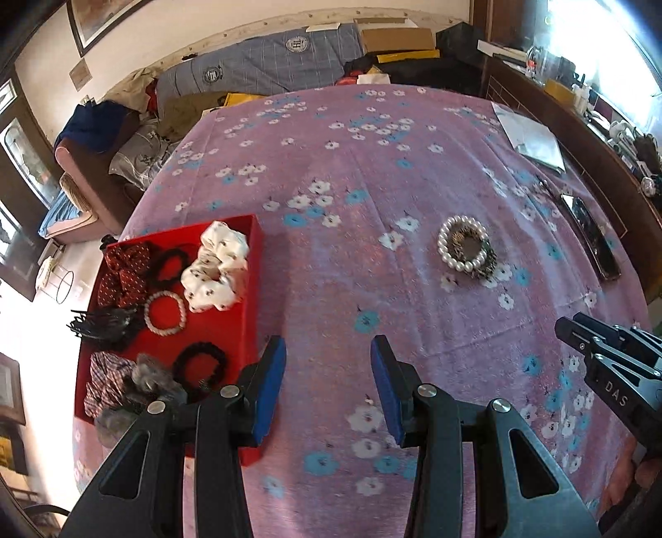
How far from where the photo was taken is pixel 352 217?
0.279 meters

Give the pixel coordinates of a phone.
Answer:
(590, 236)

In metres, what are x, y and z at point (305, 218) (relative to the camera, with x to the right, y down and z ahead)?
(-0.027, -0.066, 0.285)

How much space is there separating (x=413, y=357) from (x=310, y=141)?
13.73 inches

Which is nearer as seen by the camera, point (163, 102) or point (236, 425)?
point (236, 425)

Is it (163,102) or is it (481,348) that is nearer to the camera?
(481,348)

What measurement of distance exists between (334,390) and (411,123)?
439 millimetres

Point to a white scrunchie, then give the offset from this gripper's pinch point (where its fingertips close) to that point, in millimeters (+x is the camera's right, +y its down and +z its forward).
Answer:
(217,265), offset (-110, -46, 104)

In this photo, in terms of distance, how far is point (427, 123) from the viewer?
1.245ft

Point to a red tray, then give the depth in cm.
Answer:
(253, 290), 22.4 cm

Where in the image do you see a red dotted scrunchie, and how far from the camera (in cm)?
(124, 269), 22.9 cm

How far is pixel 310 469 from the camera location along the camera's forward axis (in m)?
0.159

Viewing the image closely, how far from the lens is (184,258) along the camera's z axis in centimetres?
26.0

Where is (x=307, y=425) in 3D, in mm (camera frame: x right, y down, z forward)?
(-17, 119, 178)

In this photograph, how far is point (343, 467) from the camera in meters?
0.158

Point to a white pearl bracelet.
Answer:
(459,244)

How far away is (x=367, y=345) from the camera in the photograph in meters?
0.208

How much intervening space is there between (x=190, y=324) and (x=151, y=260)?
0.358ft

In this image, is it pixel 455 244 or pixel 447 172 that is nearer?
pixel 455 244

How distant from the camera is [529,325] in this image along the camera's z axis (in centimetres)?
19.5

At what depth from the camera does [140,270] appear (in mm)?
245

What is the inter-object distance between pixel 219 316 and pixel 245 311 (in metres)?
0.051
